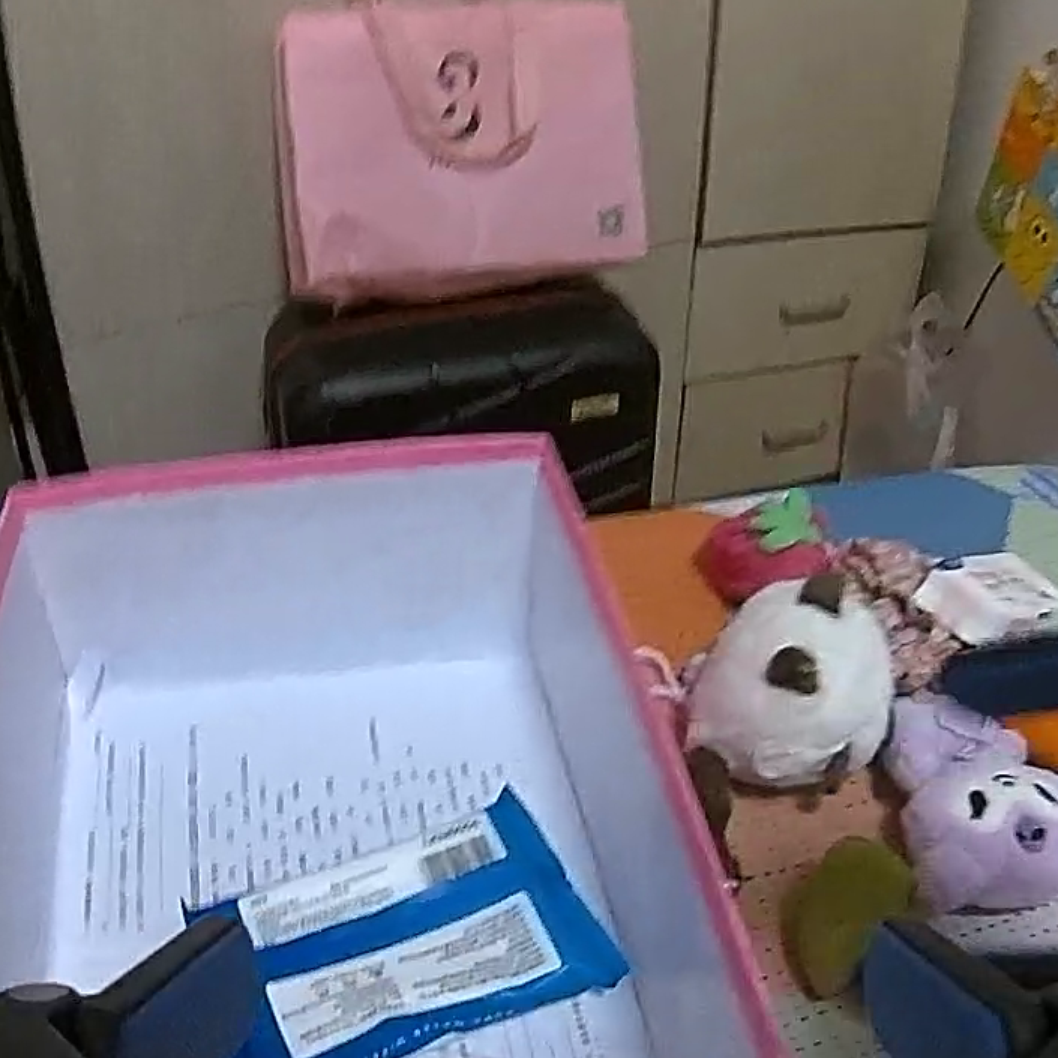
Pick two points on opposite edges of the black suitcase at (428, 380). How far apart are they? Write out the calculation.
True span ≈ 36.0 cm
Edges: (263, 368), (658, 398)
Apparent span = √((658 - 263)² + (398 - 368)²) = 396 px
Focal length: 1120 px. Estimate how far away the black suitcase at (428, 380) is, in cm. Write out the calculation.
Distance = focal length × true span / apparent span = 1120 × 36.0 / 396 = 101.8 cm
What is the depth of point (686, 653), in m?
0.484
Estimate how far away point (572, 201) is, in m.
0.936
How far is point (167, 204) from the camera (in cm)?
93.5
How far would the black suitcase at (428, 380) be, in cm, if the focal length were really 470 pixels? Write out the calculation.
Distance = focal length × true span / apparent span = 470 × 36.0 / 396 = 42.7 cm
